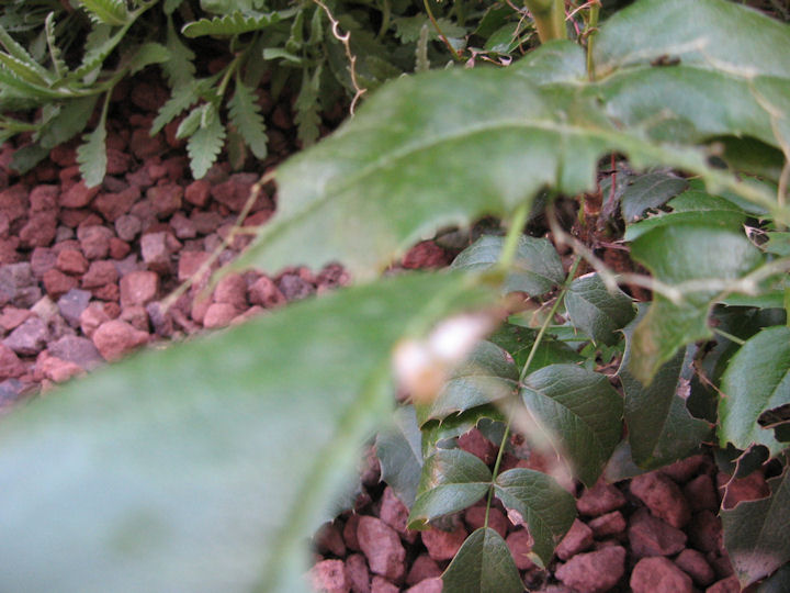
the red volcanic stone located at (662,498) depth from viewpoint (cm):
39.0
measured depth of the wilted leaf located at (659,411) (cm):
33.1
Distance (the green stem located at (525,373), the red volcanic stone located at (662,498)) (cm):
9.8
